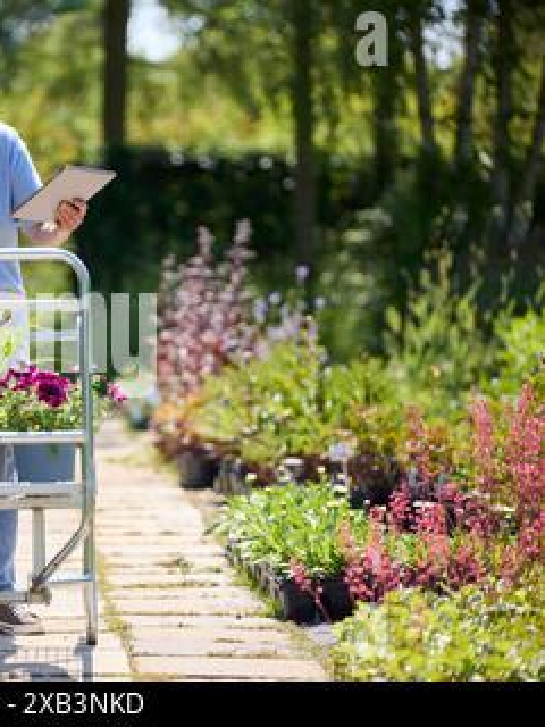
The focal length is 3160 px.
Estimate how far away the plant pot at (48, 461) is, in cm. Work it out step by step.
Edges: (15, 464), (75, 462)
Actual size: about 15.4 cm
Size in pixels = sqrt((75 - 15)^2 + (464 - 462)^2) = 60 px
Depth = focal length * actual size / size in pixels = 3160 * 15.4 / 60 = 811.1 cm
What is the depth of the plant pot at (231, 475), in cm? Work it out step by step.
Edges: (230, 455), (230, 495)
Actual size: about 16.3 cm
Size in pixels = 495 - 455 = 40 px
Depth = focal length * actual size / size in pixels = 3160 * 16.3 / 40 = 1287.7 cm
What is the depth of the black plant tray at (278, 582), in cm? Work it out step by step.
Edges: (230, 561), (352, 599)
Actual size: about 34.8 cm
Size in pixels = sqrt((352 - 230)^2 + (599 - 561)^2) = 128 px
Depth = focal length * actual size / size in pixels = 3160 * 34.8 / 128 = 859.1 cm
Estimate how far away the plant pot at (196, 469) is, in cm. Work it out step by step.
Edges: (177, 469), (218, 469)
Actual size: about 17.4 cm
Size in pixels = 218 - 177 = 41 px
Depth = focal length * actual size / size in pixels = 3160 * 17.4 / 41 = 1341.1 cm
